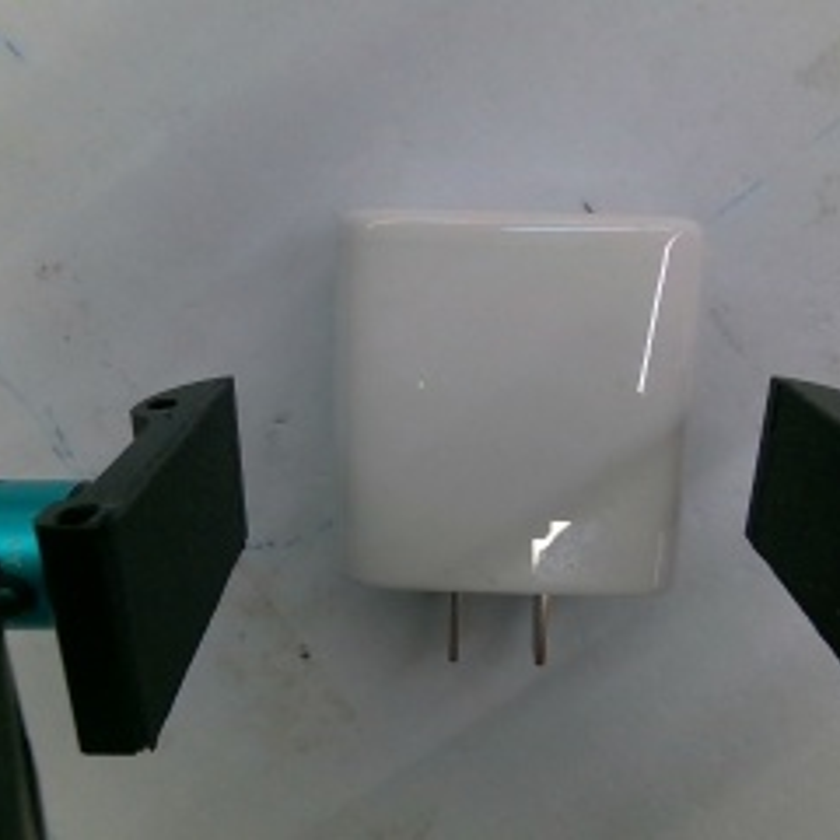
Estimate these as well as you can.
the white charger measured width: 4.5 cm
